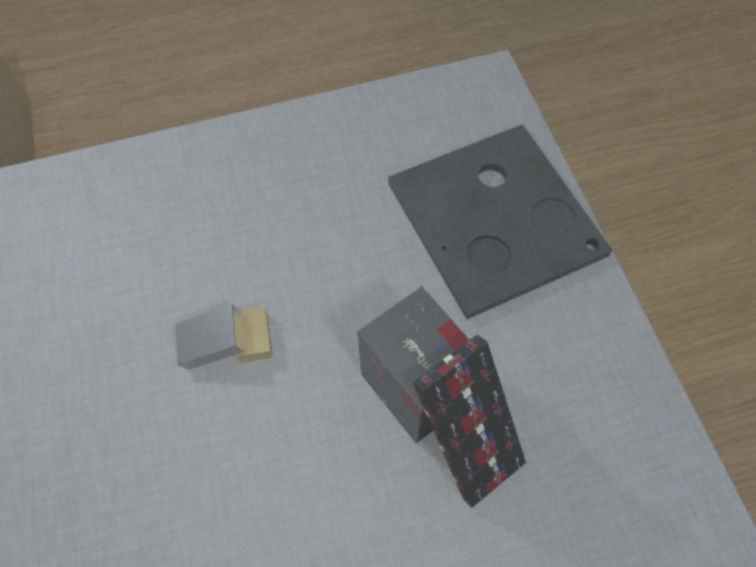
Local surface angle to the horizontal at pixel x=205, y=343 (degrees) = 21
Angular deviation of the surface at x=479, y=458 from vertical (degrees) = 30
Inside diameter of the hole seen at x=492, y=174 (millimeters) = 36
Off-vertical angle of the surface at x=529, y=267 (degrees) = 90
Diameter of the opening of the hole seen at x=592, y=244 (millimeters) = 16
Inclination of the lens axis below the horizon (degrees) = 63
